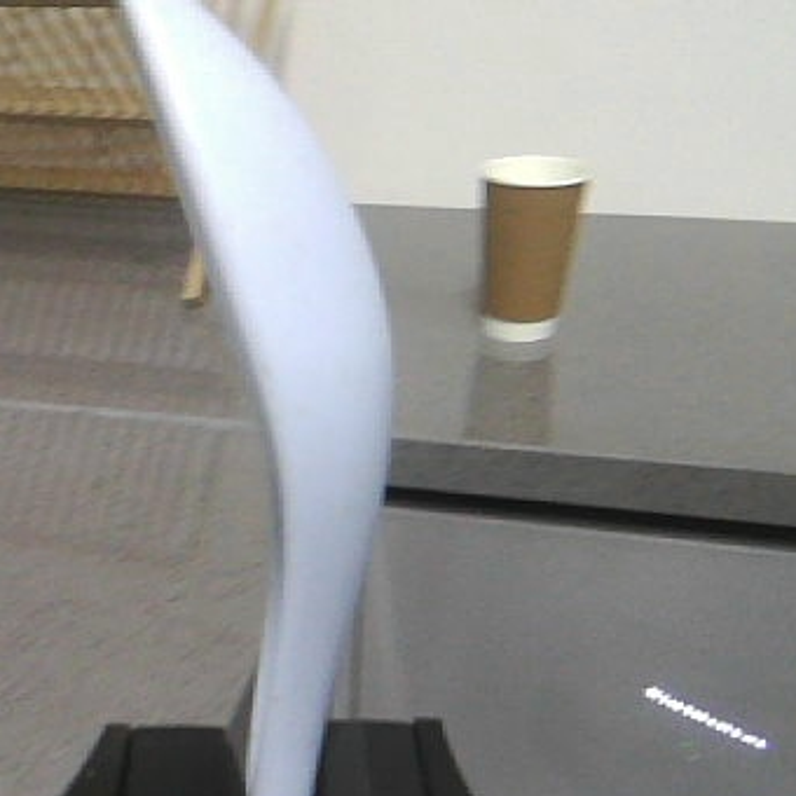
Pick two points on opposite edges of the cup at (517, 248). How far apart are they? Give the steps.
True size: about 6.6 cm
Edges: (486, 248), (573, 250)
Apparent size = sqrt((573 - 486)^2 + (250 - 248)^2) = 87 px
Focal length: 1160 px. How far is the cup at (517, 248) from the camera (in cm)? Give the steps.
Depth = focal length * true size / apparent size = 1160 * 6.6 / 87 = 88.0 cm
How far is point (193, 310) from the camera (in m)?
1.05
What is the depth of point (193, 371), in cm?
92.7
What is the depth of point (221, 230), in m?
0.10
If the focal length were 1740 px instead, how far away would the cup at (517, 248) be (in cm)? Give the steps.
Depth = focal length * true size / apparent size = 1740 * 6.6 / 87 = 132.0 cm
